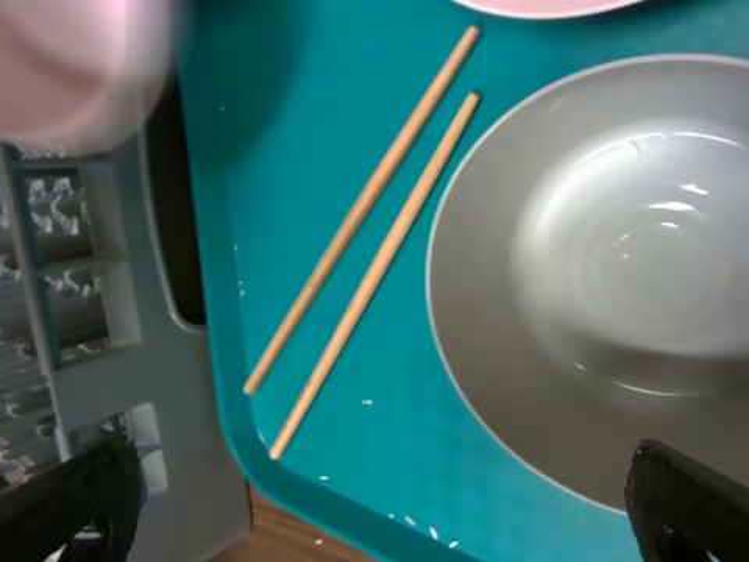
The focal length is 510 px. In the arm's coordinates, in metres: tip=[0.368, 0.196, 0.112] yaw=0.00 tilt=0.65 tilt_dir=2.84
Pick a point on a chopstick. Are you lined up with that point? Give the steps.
Chopstick: at (429, 177)
Where the gripper would land if lowered vertically: (561, 317)
Offset right in the image ≈ -0.061 m
Offset up in the image ≈ 0.046 m
Image right, in the arm's axes = (cos(yaw), sin(yaw)) = (cos(0.00), sin(0.00)) = (1.000, 0.000)
Image up, in the arm's axes = (-sin(yaw), cos(yaw)) = (0.000, 1.000)
Move = offset right × image right + offset up × image up = -0.061 × (1.000, 0.000) + 0.046 × (0.000, 1.000) = (-0.061, 0.046) m
New position = tip + move = (0.368, 0.196) + (-0.061, 0.046) = (0.307, 0.242) m
Length of the move = √((-0.061)² + 0.046²) = 0.076 m
Lined up (within 0.02 m)? 0.076 ≥ 0.02, so no
